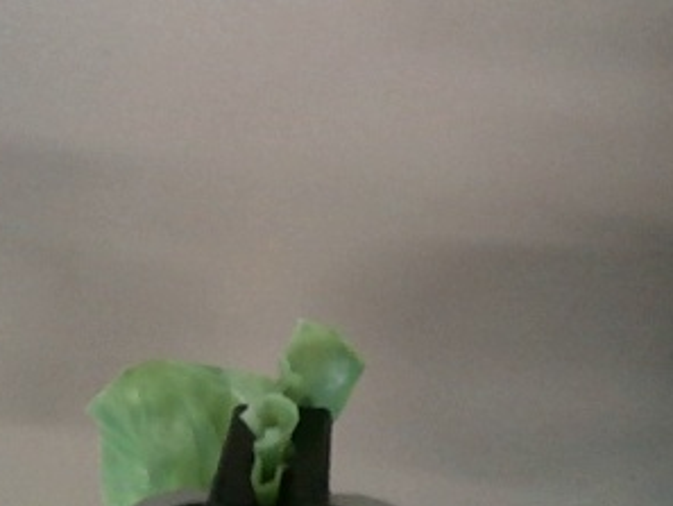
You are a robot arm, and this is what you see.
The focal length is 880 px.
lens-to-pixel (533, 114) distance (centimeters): 26.5
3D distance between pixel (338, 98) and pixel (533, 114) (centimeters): 6.0
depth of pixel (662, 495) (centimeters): 32.3
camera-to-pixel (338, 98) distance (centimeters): 26.5
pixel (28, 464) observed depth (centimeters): 32.5
